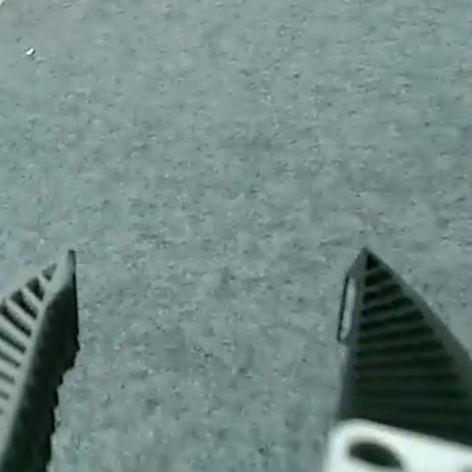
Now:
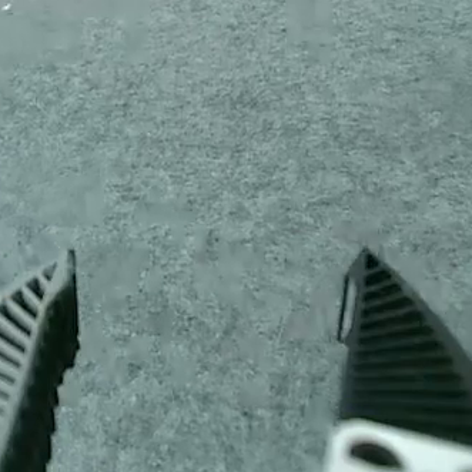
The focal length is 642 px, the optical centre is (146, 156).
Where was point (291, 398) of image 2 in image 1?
[306, 434]
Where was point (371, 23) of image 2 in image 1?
[381, 69]
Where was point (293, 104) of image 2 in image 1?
[306, 147]
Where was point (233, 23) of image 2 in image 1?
[247, 68]
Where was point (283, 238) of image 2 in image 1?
[296, 277]
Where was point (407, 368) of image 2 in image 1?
on the gripper
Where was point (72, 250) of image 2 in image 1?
[91, 287]
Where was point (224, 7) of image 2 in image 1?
[239, 53]
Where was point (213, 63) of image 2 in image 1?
[228, 106]
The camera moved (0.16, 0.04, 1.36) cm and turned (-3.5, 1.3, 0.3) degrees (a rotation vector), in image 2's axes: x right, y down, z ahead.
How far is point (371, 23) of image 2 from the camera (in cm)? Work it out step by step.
Match in image 1: (381, 69)
Lens distortion: small
With the camera's turn undone = (381, 69) rotated by (3.5, -1.3, -0.3) degrees = (366, 28)
Parallax in x = 366 − 371 = -5 px, too small to triangulate
Depth by eye ≈ 38.9 cm
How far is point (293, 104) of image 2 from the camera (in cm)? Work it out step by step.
Match in image 1: (306, 147)
Lens distortion: small
With the camera's turn undone = (306, 147) rotated by (3.5, -1.3, -0.3) degrees = (291, 107)
Parallax in y = 107 − 104 = 3 px, too small to triangulate
Depth by eye ≈ 36.6 cm
